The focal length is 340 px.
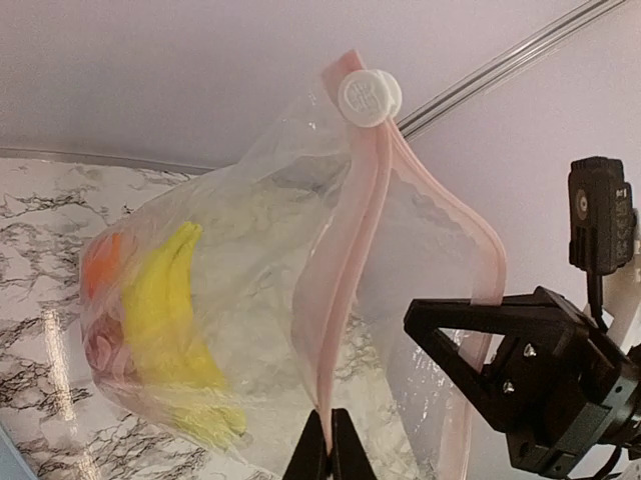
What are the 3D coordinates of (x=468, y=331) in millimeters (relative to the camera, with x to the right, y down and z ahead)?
(72, 43, 158)

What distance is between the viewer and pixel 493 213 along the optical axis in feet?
1.912

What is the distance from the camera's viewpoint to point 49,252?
32.2 centimetres

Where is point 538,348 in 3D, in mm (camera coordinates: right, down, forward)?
(95, 46, 127)

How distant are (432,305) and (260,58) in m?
0.403

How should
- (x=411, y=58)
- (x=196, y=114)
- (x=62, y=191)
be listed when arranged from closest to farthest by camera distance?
(x=62, y=191) < (x=196, y=114) < (x=411, y=58)

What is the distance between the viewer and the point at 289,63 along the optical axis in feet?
1.427

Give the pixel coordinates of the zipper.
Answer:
[346,270]

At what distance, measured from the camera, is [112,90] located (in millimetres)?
346

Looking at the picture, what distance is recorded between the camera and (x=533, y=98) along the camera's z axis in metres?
0.522

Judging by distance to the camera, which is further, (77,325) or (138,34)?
(77,325)

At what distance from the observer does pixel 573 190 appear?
0.135 meters

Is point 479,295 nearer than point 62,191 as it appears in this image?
Yes

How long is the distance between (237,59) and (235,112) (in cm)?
10.8

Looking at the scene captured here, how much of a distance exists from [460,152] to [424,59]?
0.204m

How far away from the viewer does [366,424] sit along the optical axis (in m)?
0.588

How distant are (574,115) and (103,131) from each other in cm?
78.6

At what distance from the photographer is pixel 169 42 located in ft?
1.059
